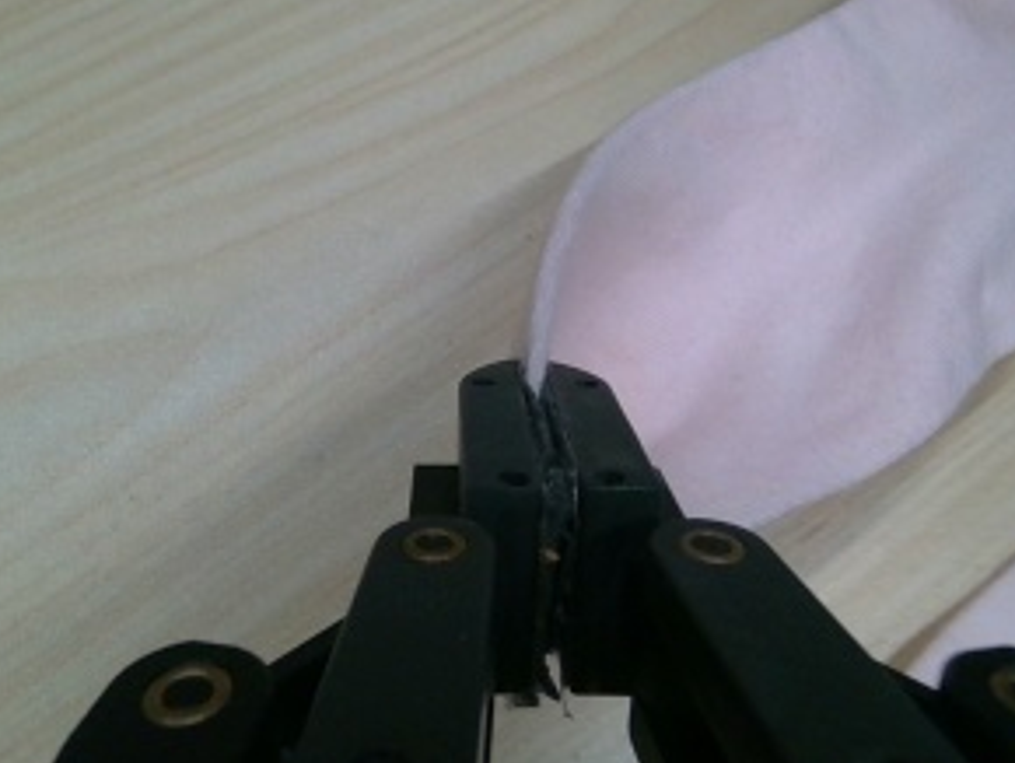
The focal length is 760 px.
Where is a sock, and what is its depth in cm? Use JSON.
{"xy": [911, 187], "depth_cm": 14.6}
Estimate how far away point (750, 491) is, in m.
0.12
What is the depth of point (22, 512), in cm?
12.7
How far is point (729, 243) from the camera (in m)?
0.14
